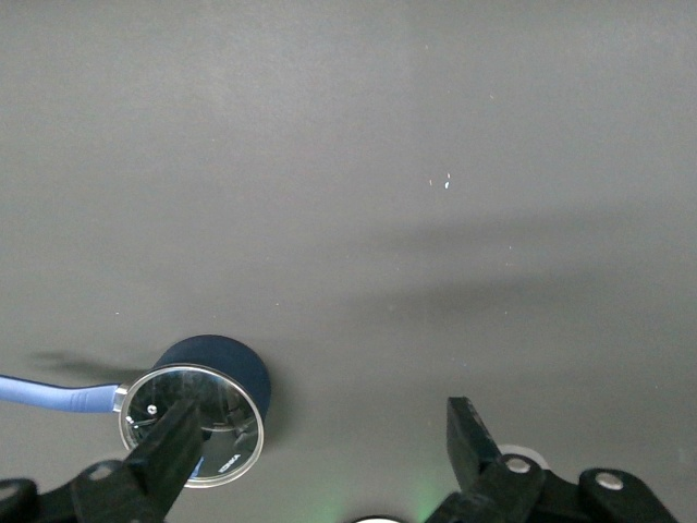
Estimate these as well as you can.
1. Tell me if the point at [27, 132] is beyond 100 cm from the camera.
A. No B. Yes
A
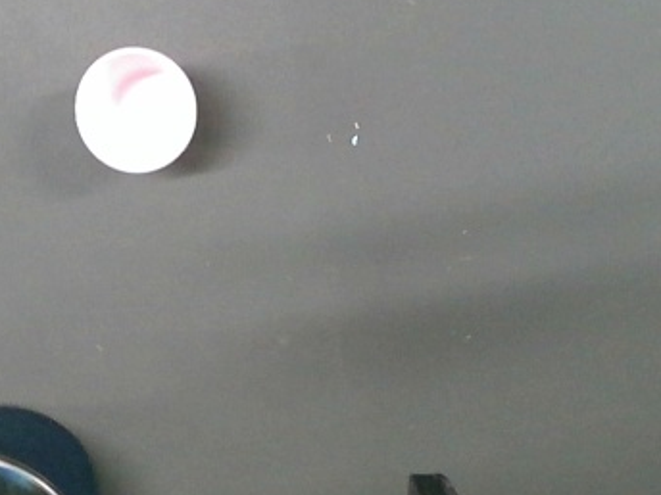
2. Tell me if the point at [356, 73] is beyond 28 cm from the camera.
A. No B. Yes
B
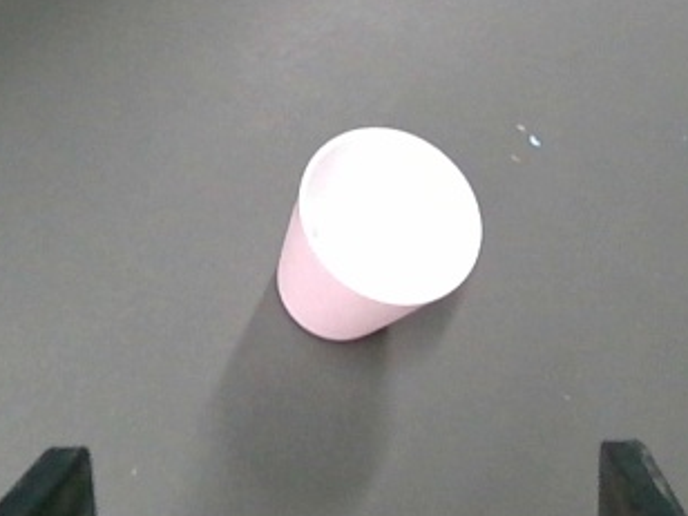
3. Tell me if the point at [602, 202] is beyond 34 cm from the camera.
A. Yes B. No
A
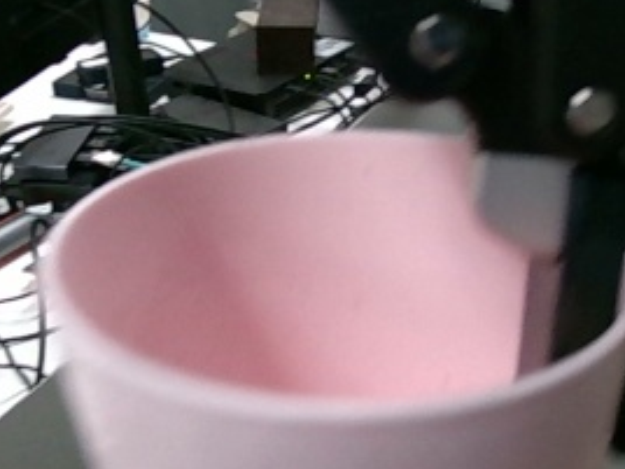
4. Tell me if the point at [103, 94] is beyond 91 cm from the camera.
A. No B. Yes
B
